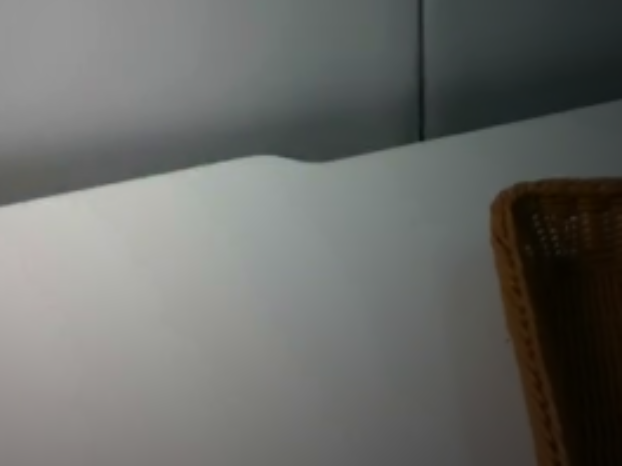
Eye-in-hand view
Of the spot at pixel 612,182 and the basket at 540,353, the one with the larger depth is the spot at pixel 612,182.
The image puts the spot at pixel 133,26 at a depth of 75cm.
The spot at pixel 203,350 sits 64cm from the camera.
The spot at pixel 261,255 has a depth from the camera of 70cm.
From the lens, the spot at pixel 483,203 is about 73cm away.
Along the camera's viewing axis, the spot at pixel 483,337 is 63cm out.
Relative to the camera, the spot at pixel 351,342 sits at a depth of 63cm.
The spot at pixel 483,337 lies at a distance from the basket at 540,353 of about 9cm.
